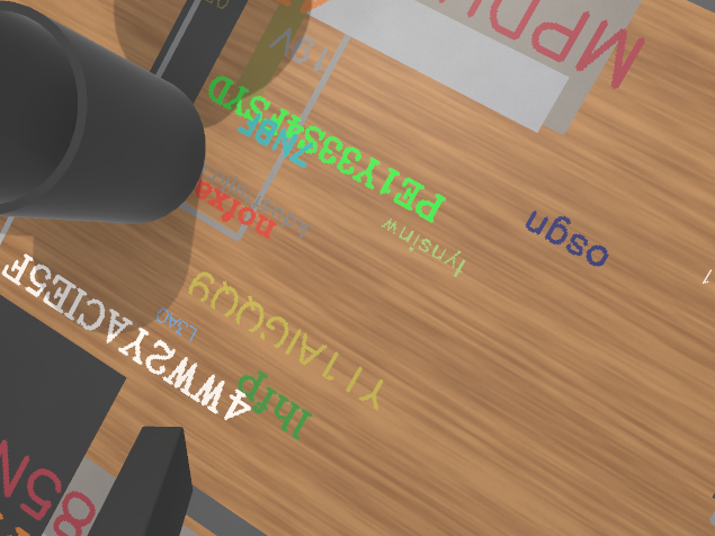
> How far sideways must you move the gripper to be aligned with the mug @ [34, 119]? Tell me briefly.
15.5 cm left.
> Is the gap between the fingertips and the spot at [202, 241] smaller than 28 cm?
yes
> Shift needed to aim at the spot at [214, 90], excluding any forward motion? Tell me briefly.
Correction is 8.6 cm left and 0.5 cm up.
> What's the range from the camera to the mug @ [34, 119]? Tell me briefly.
Approximately 26.4 cm.
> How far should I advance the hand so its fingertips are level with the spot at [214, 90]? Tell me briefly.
Still 20.7 cm.
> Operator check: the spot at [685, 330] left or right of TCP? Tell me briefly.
From what I can see, right.
